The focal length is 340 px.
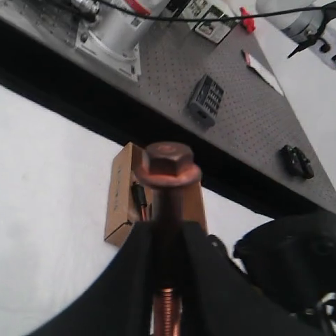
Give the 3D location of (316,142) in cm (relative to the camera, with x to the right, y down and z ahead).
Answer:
(48.9, -8.8, 115.5)

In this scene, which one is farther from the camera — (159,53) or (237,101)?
(237,101)

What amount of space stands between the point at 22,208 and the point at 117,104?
27.4cm

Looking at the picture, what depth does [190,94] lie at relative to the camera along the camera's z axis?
770mm

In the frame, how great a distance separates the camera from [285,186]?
0.83 meters

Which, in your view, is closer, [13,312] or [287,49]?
[13,312]

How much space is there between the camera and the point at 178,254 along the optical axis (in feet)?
0.35

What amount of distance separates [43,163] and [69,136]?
75mm

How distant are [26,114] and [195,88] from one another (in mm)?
422

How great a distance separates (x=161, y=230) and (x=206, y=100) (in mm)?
670

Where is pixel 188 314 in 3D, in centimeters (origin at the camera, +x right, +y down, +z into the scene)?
(0.6, 4.1, 9.9)

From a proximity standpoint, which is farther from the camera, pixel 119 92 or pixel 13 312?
pixel 119 92

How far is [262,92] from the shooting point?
3.798 feet

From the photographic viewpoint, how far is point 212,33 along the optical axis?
1.09 metres

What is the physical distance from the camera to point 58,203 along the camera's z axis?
17.54 inches

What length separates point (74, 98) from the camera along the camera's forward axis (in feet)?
1.96

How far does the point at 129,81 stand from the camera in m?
0.63
